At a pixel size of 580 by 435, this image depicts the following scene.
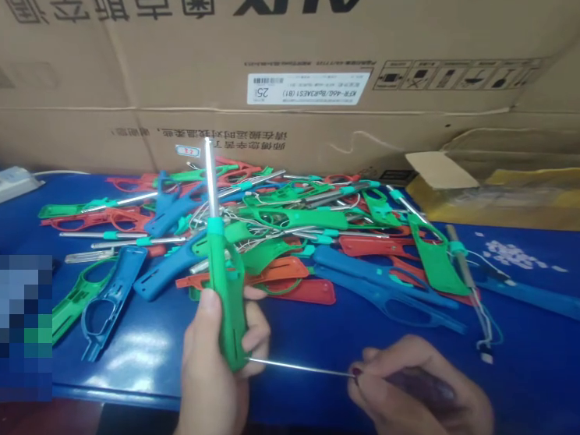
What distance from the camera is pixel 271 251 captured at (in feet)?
1.089

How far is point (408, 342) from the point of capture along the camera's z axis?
0.210 meters

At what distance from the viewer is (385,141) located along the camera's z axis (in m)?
0.418

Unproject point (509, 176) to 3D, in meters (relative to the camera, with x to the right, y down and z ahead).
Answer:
(0.243, -0.065, 0.359)

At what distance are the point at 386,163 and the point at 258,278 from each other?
1.097ft

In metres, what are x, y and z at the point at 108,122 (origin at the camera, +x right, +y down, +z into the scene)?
(-0.282, -0.197, 0.323)

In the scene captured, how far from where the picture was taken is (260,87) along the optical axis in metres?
0.304

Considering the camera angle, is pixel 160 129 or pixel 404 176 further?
pixel 404 176

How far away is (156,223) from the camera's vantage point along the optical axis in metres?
0.310

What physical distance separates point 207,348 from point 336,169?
395mm

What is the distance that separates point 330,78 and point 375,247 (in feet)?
0.946

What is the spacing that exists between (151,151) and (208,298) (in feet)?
1.153

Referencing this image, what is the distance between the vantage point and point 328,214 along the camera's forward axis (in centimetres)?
36.9

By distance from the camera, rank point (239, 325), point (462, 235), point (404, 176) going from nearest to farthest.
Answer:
1. point (239, 325)
2. point (462, 235)
3. point (404, 176)

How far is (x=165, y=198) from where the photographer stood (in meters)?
0.344

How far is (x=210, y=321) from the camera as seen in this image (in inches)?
7.42

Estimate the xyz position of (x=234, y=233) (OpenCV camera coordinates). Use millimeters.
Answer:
(-75, 28, 333)

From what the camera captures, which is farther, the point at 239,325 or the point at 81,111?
the point at 81,111

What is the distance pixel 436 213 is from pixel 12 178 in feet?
2.324

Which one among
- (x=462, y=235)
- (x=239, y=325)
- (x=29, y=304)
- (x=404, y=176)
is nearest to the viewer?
(x=239, y=325)

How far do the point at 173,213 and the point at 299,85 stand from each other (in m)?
0.277

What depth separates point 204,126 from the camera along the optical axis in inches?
13.85

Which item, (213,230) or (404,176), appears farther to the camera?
(404,176)
